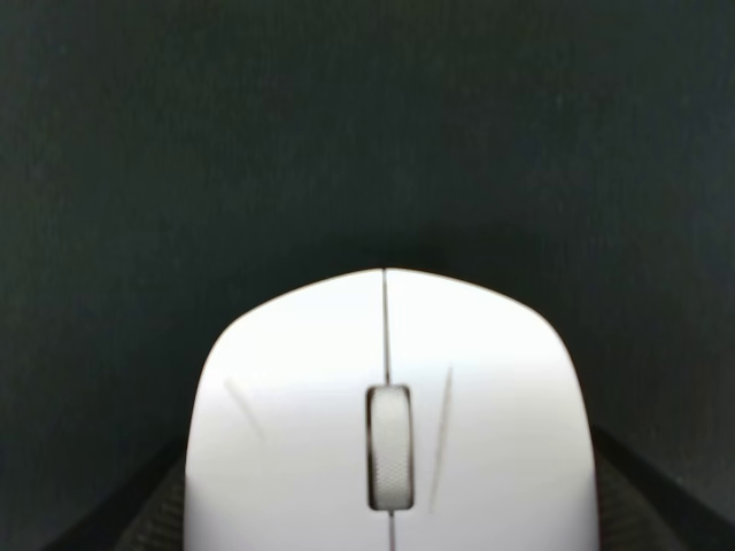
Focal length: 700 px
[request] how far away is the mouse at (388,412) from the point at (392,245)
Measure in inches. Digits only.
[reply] 1.2
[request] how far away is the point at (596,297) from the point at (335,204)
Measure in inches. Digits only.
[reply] 1.9
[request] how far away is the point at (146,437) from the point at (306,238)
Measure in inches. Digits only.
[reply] 1.7
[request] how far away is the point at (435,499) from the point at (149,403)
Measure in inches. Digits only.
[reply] 2.0
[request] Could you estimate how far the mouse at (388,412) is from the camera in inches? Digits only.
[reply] 3.8
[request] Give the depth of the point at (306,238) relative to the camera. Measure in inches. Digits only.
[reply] 4.5
